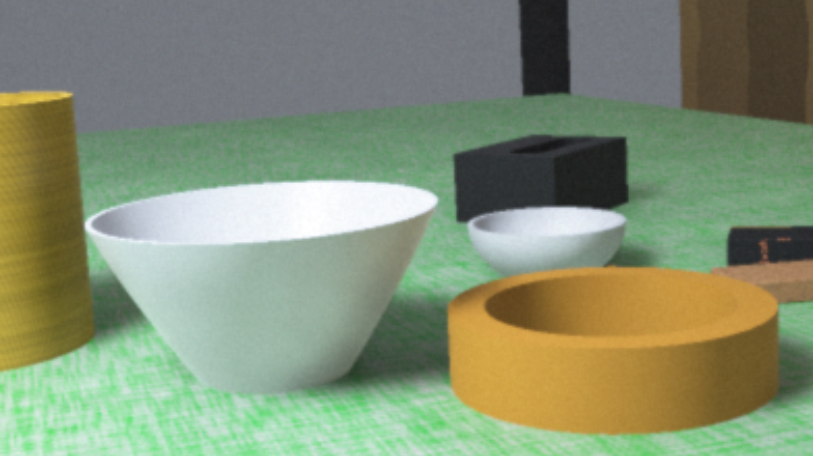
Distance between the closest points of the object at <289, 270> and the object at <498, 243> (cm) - 8.3 centimeters
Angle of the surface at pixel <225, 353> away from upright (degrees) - 32 deg
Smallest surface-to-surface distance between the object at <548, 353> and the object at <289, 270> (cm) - 1.7 centimeters
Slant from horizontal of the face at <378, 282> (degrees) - 60 deg
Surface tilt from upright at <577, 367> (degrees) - 0 deg
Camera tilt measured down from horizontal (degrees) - 11 deg
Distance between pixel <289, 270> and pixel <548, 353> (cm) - 7.7 centimeters
